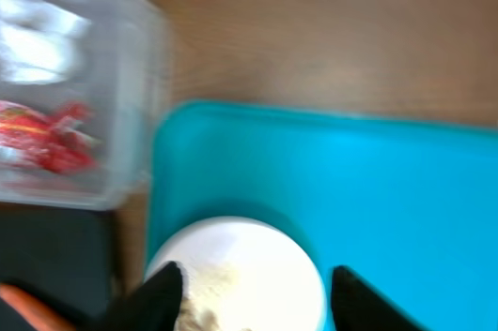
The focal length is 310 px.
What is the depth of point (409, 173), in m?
0.326
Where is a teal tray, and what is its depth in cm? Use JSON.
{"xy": [410, 201], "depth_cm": 32.9}
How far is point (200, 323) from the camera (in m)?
0.335
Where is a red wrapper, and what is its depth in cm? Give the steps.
Location: (22, 139)
Endpoints: (24, 167), (28, 108)
Size in the image = sqrt((28 - 24)^2 + (167 - 108)^2) = 59 px
Physical size: about 6.0 cm
Depth = focal length * physical size / size in the image = 310 * 6.0 / 59 = 31.5 cm
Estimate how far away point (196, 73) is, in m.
0.318
